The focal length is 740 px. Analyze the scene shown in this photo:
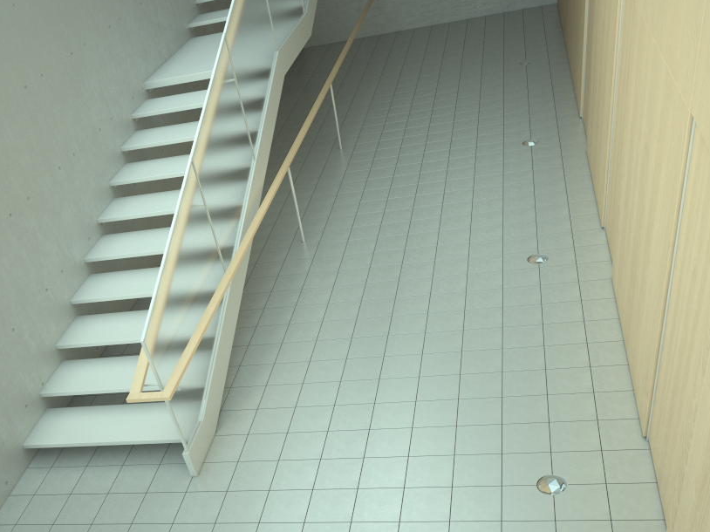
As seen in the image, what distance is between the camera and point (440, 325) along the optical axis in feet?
21.7

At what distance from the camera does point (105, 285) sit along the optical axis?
698cm

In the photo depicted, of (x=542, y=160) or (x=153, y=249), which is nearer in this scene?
(x=153, y=249)

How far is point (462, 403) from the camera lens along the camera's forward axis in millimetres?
5599

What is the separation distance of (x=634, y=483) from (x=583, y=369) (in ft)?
4.22

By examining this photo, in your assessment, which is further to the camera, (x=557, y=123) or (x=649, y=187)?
(x=557, y=123)

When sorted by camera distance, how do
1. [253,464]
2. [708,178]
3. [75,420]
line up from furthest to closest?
[75,420], [253,464], [708,178]

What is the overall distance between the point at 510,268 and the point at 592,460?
2.76 metres

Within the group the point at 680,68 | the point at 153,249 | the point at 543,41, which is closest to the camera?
the point at 680,68

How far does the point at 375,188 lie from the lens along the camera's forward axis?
9.58m

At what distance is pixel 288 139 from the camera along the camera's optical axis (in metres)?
11.8

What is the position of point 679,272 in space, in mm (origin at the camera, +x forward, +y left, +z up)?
(4243, -1728, -55)

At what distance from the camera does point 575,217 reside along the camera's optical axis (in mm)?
7988

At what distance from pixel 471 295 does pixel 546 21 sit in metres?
8.90

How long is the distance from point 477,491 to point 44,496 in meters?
3.29

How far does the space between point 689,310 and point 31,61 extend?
222 inches

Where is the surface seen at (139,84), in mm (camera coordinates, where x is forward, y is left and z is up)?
(8958, 2340, 1867)

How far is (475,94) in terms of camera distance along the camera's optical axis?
11.9 metres

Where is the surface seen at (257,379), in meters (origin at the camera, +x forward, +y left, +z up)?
(6.35, 0.83, -0.93)

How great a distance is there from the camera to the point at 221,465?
212 inches

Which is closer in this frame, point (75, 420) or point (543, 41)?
point (75, 420)

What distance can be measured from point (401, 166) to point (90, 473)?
5872 mm

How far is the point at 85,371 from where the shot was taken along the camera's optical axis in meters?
6.30
